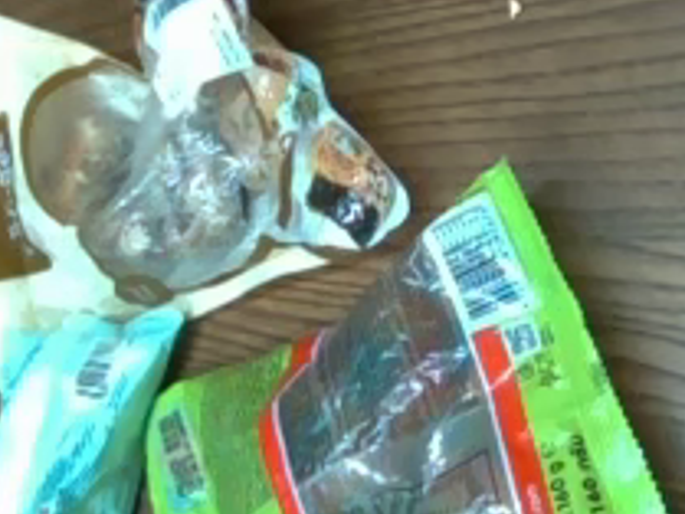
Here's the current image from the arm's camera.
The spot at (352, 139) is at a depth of 0.37 m.
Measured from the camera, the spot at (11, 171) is 0.43 m away.
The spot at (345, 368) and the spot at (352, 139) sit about 0.09 m from each other.
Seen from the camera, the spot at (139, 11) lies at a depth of 0.40 m.
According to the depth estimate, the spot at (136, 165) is 0.40 m from the camera.
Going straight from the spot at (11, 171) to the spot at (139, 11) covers 0.08 m.
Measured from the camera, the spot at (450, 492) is 0.30 m away.
